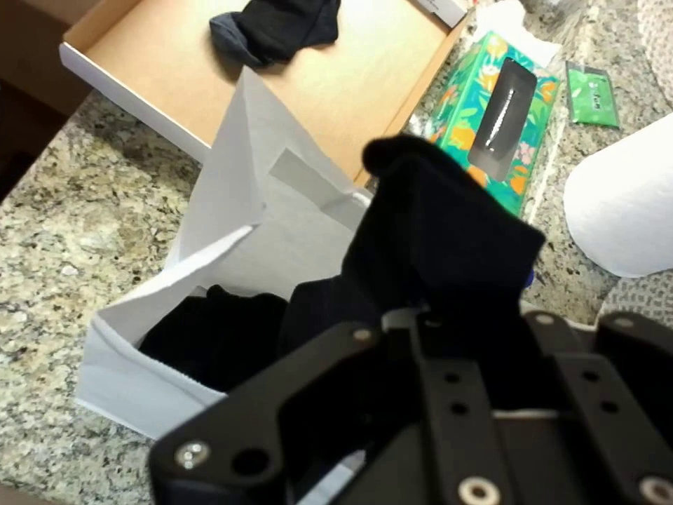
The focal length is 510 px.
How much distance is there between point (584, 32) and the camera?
0.687 m

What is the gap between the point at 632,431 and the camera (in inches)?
3.11

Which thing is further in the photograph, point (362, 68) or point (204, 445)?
point (362, 68)

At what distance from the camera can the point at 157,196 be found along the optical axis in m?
0.539

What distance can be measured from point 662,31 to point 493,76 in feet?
1.069

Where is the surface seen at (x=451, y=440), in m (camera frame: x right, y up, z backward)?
(0.018, -0.029, -0.078)

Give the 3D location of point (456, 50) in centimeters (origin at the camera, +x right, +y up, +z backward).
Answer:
(17.5, 29.4, -74.0)

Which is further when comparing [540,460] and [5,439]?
[5,439]

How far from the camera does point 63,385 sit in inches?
18.44

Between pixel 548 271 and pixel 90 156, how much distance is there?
1.615 ft

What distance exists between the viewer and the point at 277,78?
62.0 cm

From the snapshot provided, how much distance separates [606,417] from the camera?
0.084 meters

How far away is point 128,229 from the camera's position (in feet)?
1.707

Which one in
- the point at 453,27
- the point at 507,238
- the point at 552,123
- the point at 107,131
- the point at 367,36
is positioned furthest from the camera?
the point at 453,27

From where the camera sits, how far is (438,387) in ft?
0.308

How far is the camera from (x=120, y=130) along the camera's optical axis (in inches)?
21.33

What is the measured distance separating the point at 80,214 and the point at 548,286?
0.483 metres

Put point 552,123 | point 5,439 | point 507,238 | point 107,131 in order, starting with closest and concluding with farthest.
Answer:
point 507,238 < point 5,439 < point 107,131 < point 552,123

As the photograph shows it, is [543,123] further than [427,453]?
Yes

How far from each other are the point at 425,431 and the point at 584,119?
2.122 feet

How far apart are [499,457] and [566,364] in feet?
0.114

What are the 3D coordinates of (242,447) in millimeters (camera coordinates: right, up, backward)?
(-16, -33, -87)

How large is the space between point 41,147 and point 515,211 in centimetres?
115.4
